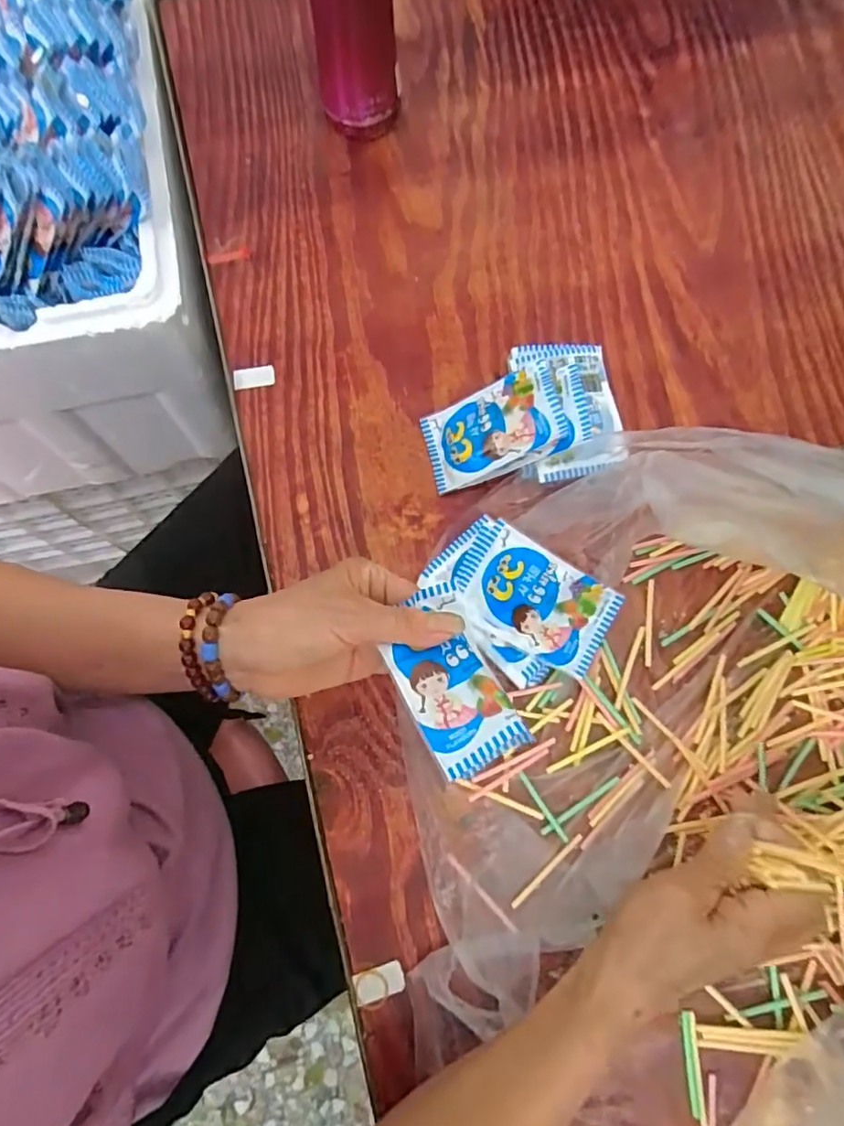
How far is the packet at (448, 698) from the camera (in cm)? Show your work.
Edge pixels: (391, 644), (473, 778)
Physical span ≈ 8.2 cm
Apparent span = sqrt((473 - 391)^2 + (778 - 644)^2) = 157 px
Focal length ≈ 580 px
Distance from the camera = focal length * physical span / apparent span = 580 * 8.2 / 157 = 30.3 cm
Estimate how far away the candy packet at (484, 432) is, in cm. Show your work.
Edge pixels: (431, 468), (560, 400)
Physical span ≈ 10.8 cm
Apparent span = sqrt((560 - 431)^2 + (468 - 400)^2) = 146 px
Distance from the camera = focal length * physical span / apparent span = 580 * 10.8 / 146 = 42.9 cm
